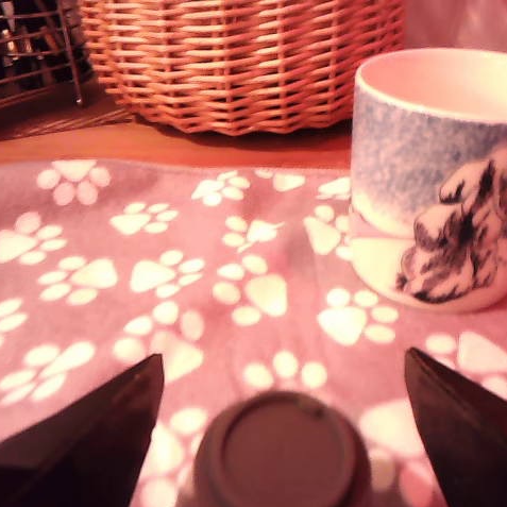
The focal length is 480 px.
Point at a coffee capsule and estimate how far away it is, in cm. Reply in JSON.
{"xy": [282, 455], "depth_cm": 9.7}
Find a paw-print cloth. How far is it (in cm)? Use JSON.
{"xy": [131, 277], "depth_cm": 20.6}
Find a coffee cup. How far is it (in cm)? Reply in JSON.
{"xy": [468, 169], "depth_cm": 15.0}
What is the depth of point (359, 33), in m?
0.283
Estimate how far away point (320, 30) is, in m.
0.270
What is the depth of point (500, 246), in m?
0.169
